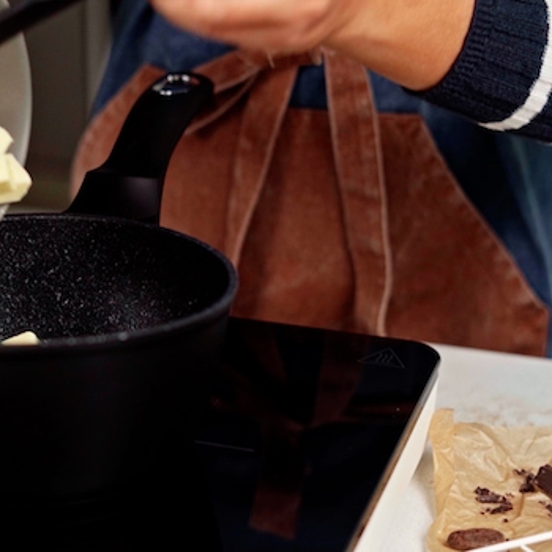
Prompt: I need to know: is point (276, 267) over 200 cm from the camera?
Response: No

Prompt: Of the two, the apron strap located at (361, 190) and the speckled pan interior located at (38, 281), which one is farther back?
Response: Farther: the apron strap

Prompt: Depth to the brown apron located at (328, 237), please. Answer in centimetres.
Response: Its depth is about 102.1 cm.

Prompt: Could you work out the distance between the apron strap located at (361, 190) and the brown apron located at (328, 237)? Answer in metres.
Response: I get 0.051 m.

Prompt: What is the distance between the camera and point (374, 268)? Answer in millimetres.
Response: 998 mm.

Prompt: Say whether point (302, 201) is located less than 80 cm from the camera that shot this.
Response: No

